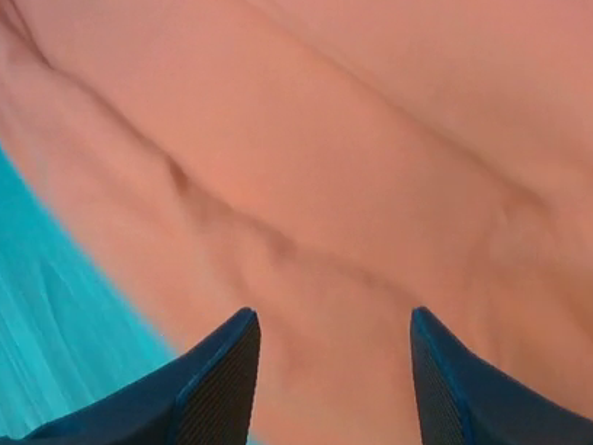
Q: Along the tool's pointing axis, how far past the tip is the orange fabric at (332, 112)? Measure in cm. Write numbers in words.
A: thirteen centimetres
